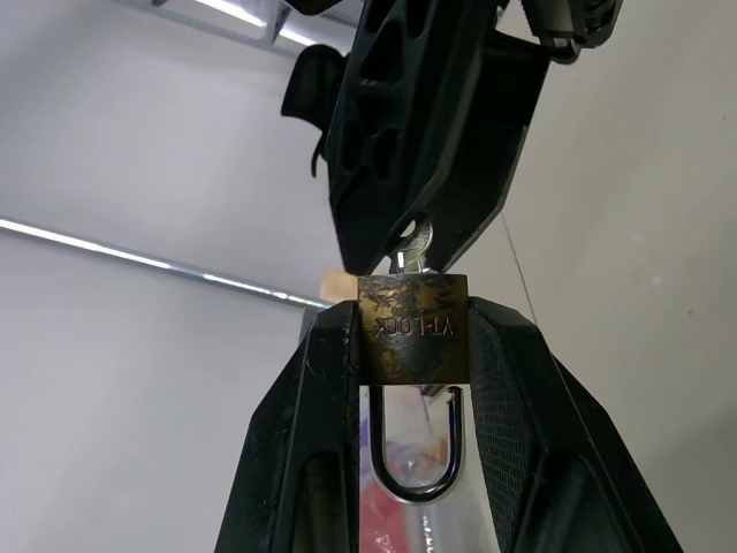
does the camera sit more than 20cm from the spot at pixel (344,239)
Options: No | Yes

No

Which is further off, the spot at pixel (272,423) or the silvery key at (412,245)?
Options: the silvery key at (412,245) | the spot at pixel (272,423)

the silvery key at (412,245)

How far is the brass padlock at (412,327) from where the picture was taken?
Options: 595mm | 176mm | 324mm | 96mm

96mm

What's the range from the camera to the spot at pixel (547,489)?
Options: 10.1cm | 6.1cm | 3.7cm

6.1cm

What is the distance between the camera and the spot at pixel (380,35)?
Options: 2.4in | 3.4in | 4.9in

3.4in

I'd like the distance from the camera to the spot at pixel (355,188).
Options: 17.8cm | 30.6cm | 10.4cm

10.4cm

